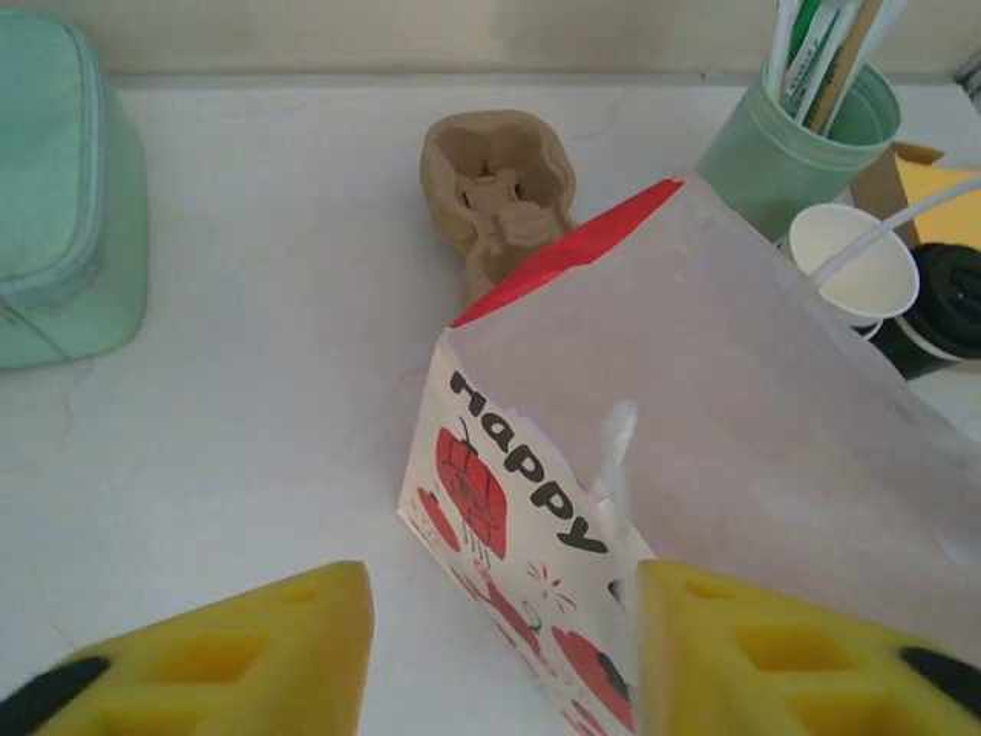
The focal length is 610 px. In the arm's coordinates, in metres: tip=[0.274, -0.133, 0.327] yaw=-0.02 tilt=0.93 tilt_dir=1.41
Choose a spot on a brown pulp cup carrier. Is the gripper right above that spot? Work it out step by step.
Brown pulp cup carrier: pixel (495, 169)
Where the gripper would land: (408, 650)
Offset right in the image: about 0.047 m
Offset up in the image: about 0.347 m
Image right, in the arm's axes = (cos(yaw), sin(yaw)) = (cos(-0.02), sin(-0.02)) = (1.000, -0.020)
Image up, in the arm's axes = (-sin(yaw), cos(yaw)) = (0.020, 1.000)
Move = offset right * image right + offset up * image up = 0.047 * (1.000, -0.020) + 0.347 * (0.020, 1.000) = (0.054, 0.346) m
Target = tip + move = (0.274, -0.133) + (0.054, 0.346) = (0.328, 0.213) m
Length of the move = sqrt(0.054^2 + 0.346^2) = 0.350 m
Lined up (within 0.02 m)? 0.350 >= 0.02, so no
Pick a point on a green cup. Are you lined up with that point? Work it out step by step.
Green cup: pixel (768, 167)
Where the gripper would land: (408, 650)
Offset right in the image: about 0.232 m
Offset up in the image: about 0.308 m
Image right, in the arm's axes = (cos(yaw), sin(yaw)) = (cos(-0.02), sin(-0.02)) = (1.000, -0.020)
Image up, in the arm's axes = (-sin(yaw), cos(yaw)) = (0.020, 1.000)
Move = offset right * image right + offset up * image up = 0.232 * (1.000, -0.020) + 0.308 * (0.020, 1.000) = (0.238, 0.303) m
Target = tip + move = (0.274, -0.133) + (0.238, 0.303) = (0.512, 0.170) m
Length of the move = sqrt(0.238^2 + 0.303^2) = 0.385 m
Lined up (within 0.02 m)? 0.385 >= 0.02, so no
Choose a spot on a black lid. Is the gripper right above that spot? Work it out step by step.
Black lid: pixel (944, 310)
Where the gripper would land: (408, 650)
Offset right in the image: about 0.334 m
Offset up in the image: about 0.199 m
Image right, in the arm's axes = (cos(yaw), sin(yaw)) = (cos(-0.02), sin(-0.02)) = (1.000, -0.020)
Image up, in the arm's axes = (-sin(yaw), cos(yaw)) = (0.020, 1.000)
Move = offset right * image right + offset up * image up = 0.334 * (1.000, -0.020) + 0.199 * (0.020, 1.000) = (0.338, 0.192) m
Target = tip + move = (0.274, -0.133) + (0.338, 0.192) = (0.612, 0.059) m
Length of the move = sqrt(0.338^2 + 0.192^2) = 0.389 m
Lined up (within 0.02 m)? 0.389 >= 0.02, so no
